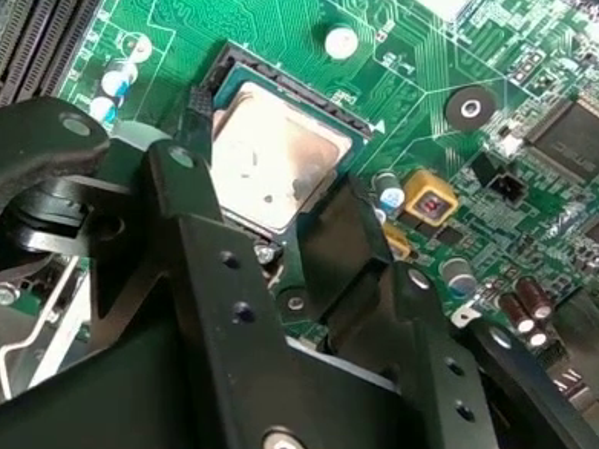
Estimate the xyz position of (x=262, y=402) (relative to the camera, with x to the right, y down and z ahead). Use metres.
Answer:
(-0.004, 0.020, 0.070)

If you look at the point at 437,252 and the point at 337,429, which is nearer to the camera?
the point at 337,429

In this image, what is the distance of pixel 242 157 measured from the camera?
148mm

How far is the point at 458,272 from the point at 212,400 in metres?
0.117

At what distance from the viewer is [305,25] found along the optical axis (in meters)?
0.137

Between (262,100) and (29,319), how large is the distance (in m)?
0.114

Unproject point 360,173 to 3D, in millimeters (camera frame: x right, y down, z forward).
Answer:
(15, -13, 160)

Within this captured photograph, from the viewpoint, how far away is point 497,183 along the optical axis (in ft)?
0.508

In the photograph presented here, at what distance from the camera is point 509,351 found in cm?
12.0

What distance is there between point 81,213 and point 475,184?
103 mm

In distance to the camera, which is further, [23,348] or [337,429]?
[23,348]

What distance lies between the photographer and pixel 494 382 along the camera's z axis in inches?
4.50

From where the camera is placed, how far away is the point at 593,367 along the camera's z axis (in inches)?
6.74

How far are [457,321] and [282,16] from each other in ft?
0.353

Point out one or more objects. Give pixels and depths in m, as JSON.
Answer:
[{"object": "cpu", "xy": [273, 149], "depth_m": 0.147}]

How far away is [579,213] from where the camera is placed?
17.2 cm

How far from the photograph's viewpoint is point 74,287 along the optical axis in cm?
16.1

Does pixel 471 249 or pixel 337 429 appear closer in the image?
pixel 337 429
